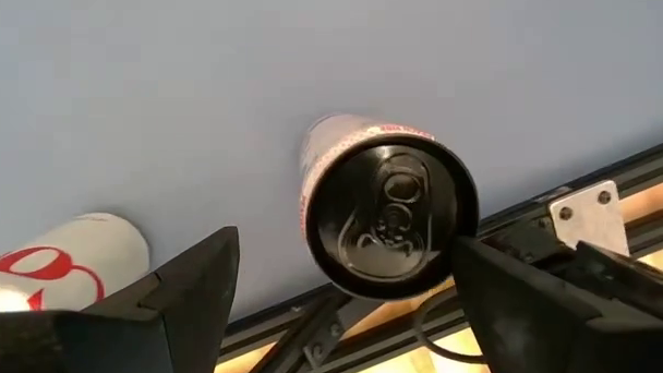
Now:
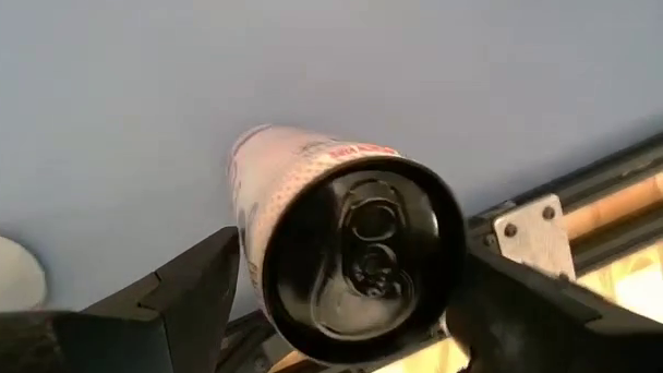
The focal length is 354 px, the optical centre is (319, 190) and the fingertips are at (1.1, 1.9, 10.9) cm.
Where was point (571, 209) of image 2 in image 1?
[628, 194]
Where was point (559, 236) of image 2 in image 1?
[615, 219]
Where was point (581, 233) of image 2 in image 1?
[637, 218]
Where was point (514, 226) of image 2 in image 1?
[569, 209]
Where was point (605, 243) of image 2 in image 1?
[661, 228]
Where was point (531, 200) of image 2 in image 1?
[587, 185]
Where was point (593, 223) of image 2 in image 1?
[649, 208]
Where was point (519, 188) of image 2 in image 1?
[574, 174]
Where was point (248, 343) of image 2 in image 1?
[323, 311]
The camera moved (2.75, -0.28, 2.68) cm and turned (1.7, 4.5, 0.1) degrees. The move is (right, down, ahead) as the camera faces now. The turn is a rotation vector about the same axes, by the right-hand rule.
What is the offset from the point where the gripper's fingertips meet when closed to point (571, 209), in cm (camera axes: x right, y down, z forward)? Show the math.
Match in image 1: (628, 194)
Lens distortion: small, but the point shifts too little to triangulate reliably
Depth by eye ≈ 23.9 cm
Right of the camera ≈ 17.3 cm
Down from the camera ≈ 1.3 cm
From the fingertips = (right, down, depth) − fingertips = (17.3, 1.3, 23.9) − (1.1, 1.9, 10.9) = (16.2, -0.6, 13.0) cm
If I closed now, would that point be between the fingertips? no
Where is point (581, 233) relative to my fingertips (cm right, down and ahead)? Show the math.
Match in image 1: (637, 218)
Lens distortion: small
Without the rotation = (637, 218) rotated by (-1.7, -4.5, -0.1) degrees = (591, 226)
Shift in x = 591 − 581 = 10 px
Pixels from centre = 591 − 319 = 272 px
Depth = (focal length × move right − pixels from centre × move ahead) / shift = (354 × 2.75 − 272 × 2.68) / 10 = (973.5 − 728.96) / 10 = 244.54 / 10 = 24.5 cm
Right of the camera ≈ 18.4 cm
Down from the camera ≈ 3.0 cm
From the fingertips = (right, down, depth) − fingertips = (18.4, 3.0, 24.5) − (1.1, 1.9, 10.9) = (17.3, 1.1, 13.6) cm
If I closed now, would that point be between the fingertips? no
